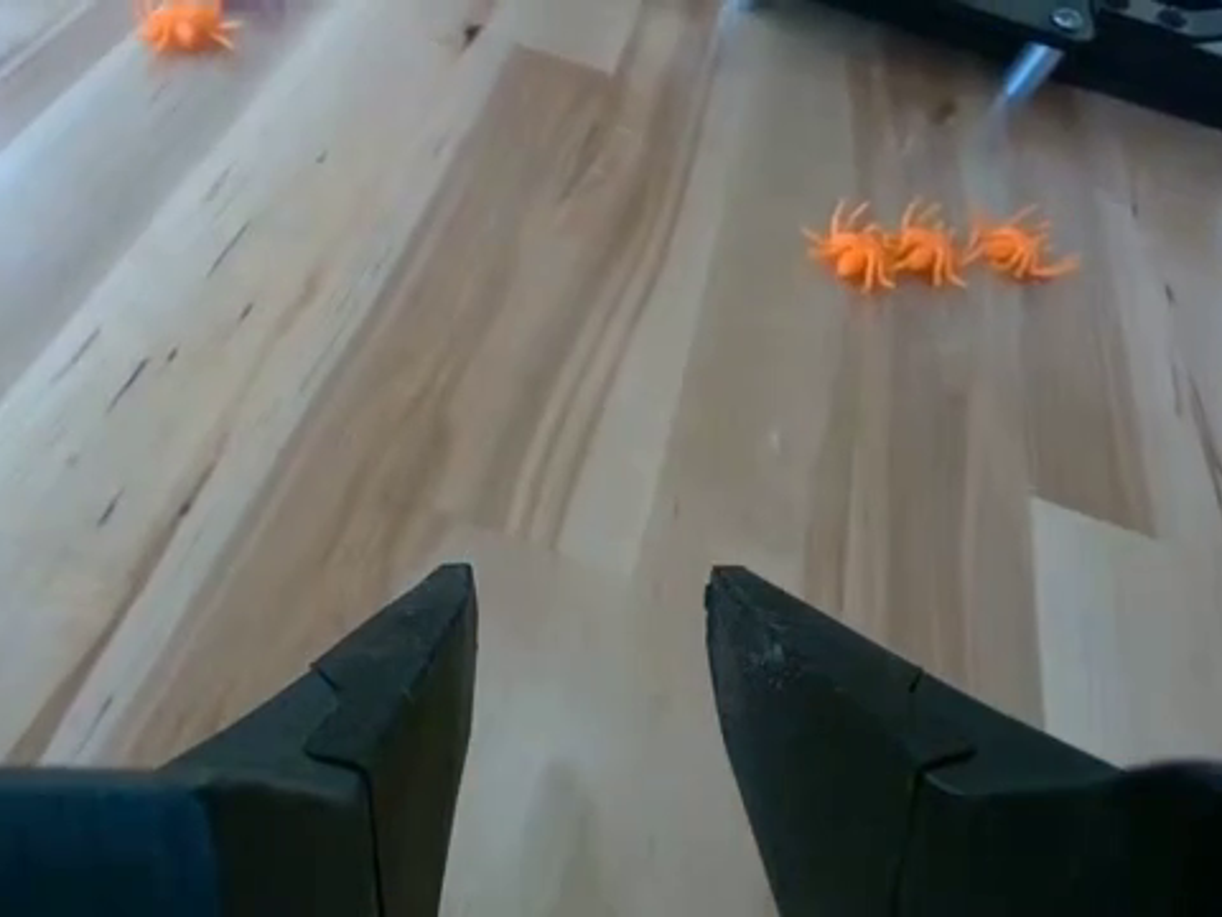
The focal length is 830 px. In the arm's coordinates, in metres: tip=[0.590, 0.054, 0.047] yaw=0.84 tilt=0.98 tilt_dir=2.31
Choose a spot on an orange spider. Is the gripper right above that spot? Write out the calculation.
Orange spider: at (851, 250)
Where the gripper would land: (542, 728)
Error right in the image ≈ 0.088 m
Error up in the image ≈ 0.135 m
Image right, in the arm's axes = (cos(yaw), sin(yaw)) = (cos(0.84), sin(0.84)) = (0.667, 0.745)
Image up, in the arm's axes = (-sin(yaw), cos(yaw)) = (-0.745, 0.667)
Move = error right × image right + error up × image up = 0.088 × (0.667, 0.745) + 0.135 × (-0.745, 0.667) = (-0.042, 0.156) m
Target = tip + move = (0.590, 0.054) + (-0.042, 0.156) = (0.548, 0.210) m
Distance to move = √((-0.042)² + 0.156²) = 0.162 m
Lined up (within 0.02 m)? 0.162 ≥ 0.02, so no
